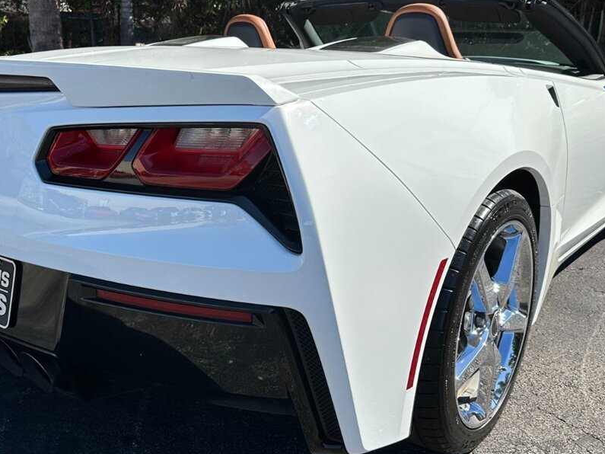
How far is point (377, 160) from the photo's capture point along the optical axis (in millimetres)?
1663

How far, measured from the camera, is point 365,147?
5.39 feet

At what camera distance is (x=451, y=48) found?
9.68 feet

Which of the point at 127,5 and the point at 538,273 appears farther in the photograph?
the point at 127,5

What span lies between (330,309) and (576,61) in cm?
247

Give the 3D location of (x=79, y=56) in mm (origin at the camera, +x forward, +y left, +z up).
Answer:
(2153, 659, 502)

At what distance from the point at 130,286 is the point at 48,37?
7037 millimetres

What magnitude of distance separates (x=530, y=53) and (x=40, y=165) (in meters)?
2.52

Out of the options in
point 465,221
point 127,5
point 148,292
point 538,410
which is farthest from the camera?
point 127,5

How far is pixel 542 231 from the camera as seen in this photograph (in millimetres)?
2574

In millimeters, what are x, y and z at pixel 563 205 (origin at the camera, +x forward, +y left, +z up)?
(2717, -940, 78)

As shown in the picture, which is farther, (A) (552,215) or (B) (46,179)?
(A) (552,215)

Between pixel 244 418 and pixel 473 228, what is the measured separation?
99cm

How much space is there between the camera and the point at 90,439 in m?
2.27

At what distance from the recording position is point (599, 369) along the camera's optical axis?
2805mm

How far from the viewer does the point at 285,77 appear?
174 cm

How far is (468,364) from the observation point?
214 cm

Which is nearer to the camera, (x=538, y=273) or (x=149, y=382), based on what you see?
(x=149, y=382)

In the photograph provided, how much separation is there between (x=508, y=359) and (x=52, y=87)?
5.35 ft

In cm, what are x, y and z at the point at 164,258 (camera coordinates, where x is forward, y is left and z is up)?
(154, 29, -7)

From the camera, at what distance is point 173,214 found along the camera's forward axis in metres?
1.56

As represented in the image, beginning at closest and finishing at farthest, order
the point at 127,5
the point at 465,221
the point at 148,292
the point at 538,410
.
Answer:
1. the point at 148,292
2. the point at 465,221
3. the point at 538,410
4. the point at 127,5

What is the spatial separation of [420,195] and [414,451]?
90 cm
